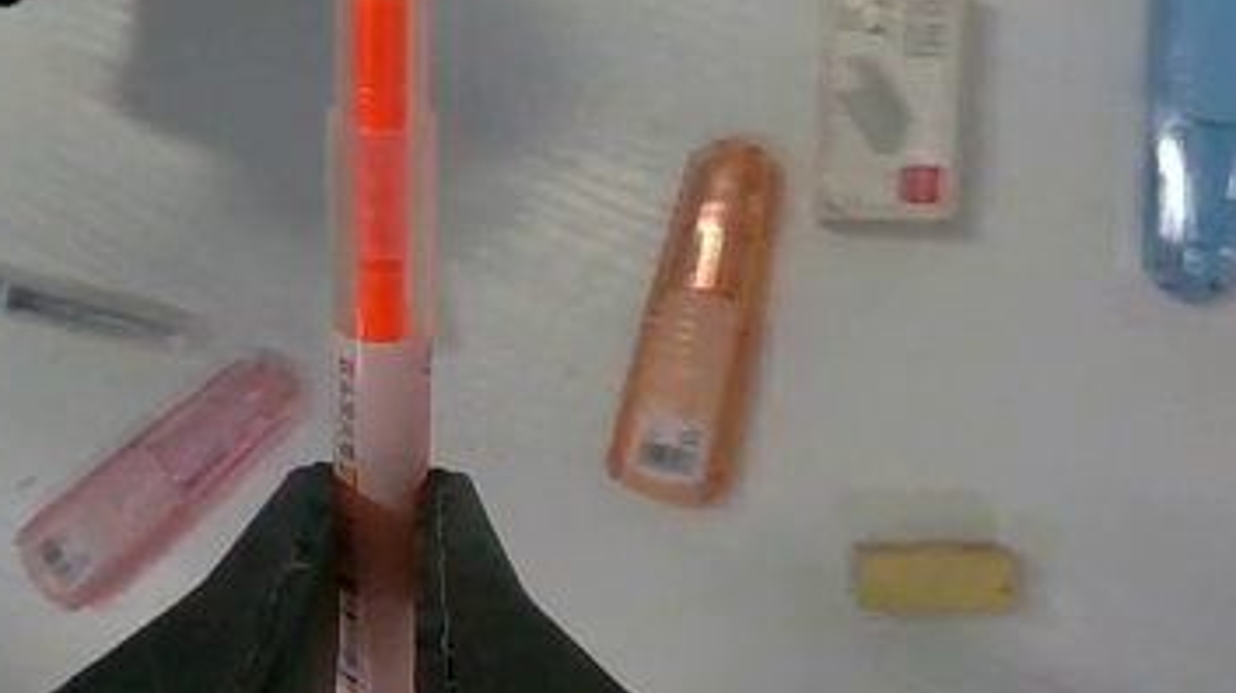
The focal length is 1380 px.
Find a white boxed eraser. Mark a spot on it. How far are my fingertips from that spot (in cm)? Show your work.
Where the fingertips would meet: pixel (379, 502), depth: about 14.9 cm
White boxed eraser: pixel (898, 29), depth: about 30.1 cm
Forward = object depth - fingertip depth = 30.1 - 14.9 = 15.2 cm
Right of the fingertips: about 10.8 cm
Down from the fingertips: about -8.4 cm
Total distance = sqrt(forward^2 + right^2 + down^2) = sqrt(15.2^2 + 10.8^2 + (-8.4)^2) = 20.5 cm
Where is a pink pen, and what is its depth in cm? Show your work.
Location: (159, 484)
Edge pixels: (39, 582), (296, 376)
Span in pixels = sqrt((296 - 39)^2 + (582 - 376)^2) = 329 px
Actual span: about 8.7 cm
Depth = focal length * actual span / span in pixels = 1380 * 8.7 / 329 = 36.5 cm
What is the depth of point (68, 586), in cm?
35.6
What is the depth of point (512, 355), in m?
0.337
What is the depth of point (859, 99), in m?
0.304
